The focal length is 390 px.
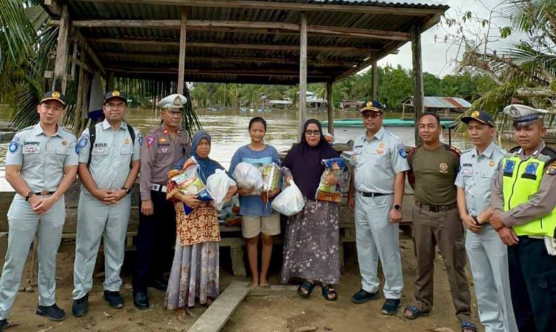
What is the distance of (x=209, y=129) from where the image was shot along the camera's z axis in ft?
84.7

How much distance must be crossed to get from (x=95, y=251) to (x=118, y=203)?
47 cm

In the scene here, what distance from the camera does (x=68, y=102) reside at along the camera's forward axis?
7199 millimetres

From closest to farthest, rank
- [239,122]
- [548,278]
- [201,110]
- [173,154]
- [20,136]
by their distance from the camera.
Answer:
[548,278] < [20,136] < [173,154] < [239,122] < [201,110]

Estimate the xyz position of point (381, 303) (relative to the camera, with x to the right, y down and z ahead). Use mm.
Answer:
(962, 1283, 3590)

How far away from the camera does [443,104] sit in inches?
1170

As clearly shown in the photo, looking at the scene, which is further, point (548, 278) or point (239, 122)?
point (239, 122)

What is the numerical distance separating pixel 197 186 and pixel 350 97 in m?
57.4

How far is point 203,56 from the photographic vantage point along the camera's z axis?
670 centimetres

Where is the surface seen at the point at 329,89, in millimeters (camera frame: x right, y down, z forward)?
(1184, -1764, 8930)

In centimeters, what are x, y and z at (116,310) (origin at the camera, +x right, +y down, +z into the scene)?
(-141, 126, 336)

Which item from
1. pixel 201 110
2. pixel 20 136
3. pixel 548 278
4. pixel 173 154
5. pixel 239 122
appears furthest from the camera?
pixel 201 110

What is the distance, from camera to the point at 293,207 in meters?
3.34

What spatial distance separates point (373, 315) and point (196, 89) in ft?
227

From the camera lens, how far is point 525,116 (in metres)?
2.40

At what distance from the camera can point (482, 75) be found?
8.38 metres

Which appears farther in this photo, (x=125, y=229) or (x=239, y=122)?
(x=239, y=122)

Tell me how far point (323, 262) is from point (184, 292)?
1.29 m

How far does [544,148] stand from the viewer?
93.4 inches

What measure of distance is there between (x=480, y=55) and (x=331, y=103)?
3.23m

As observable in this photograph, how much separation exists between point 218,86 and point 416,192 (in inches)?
2805

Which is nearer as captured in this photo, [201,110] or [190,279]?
[190,279]

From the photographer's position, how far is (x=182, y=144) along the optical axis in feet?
11.6
